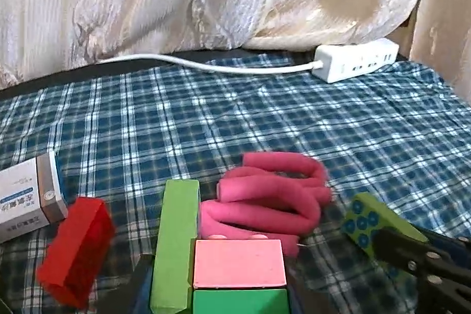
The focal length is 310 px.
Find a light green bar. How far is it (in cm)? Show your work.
Location: (175, 254)
Edge pixels: (155, 250), (192, 254)
Size in pixels = √((192 − 155)² + (254 − 250)²) = 37 px
True size ≈ 1.4 cm
Distance = focal length × true size / size in pixels = 310 × 1.4 / 37 = 11.7 cm
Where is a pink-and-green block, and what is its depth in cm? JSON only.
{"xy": [239, 297], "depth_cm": 9.8}
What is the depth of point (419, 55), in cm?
49.9
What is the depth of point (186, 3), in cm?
34.3
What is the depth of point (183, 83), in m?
0.366
